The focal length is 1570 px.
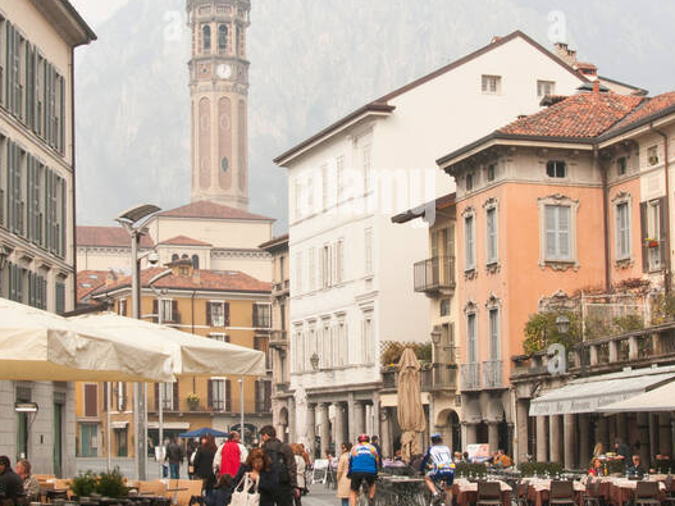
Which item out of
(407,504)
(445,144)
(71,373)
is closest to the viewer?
(71,373)

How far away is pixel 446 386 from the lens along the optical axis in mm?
62301

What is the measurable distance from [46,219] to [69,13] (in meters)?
6.36

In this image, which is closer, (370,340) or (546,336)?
(546,336)

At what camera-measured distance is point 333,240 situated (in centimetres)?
7552

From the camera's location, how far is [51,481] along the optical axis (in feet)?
84.9

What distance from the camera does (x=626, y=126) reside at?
52.5 m

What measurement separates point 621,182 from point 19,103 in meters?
22.5

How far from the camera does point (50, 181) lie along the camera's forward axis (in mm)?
45757

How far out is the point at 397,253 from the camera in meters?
70.3

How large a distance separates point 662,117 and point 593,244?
8.55 metres

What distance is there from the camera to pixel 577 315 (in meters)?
51.3

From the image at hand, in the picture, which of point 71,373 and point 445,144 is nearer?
point 71,373

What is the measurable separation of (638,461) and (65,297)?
18782 mm

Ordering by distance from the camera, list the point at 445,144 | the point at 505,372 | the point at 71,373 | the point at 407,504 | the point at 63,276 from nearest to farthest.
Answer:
the point at 71,373 → the point at 407,504 → the point at 63,276 → the point at 505,372 → the point at 445,144

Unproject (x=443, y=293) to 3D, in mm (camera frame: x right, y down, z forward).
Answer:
(4337, 1670, 63836)

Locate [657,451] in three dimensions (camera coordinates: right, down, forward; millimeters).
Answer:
(9304, 5766, 45394)

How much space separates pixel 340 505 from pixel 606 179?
68.9 ft

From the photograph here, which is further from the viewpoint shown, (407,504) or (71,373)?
(407,504)

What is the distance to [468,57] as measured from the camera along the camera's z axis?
70.5m

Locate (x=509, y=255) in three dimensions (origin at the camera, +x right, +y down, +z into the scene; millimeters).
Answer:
(6139, 91, 55959)

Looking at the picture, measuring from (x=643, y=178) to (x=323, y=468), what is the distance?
18040mm

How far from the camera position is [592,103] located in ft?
194
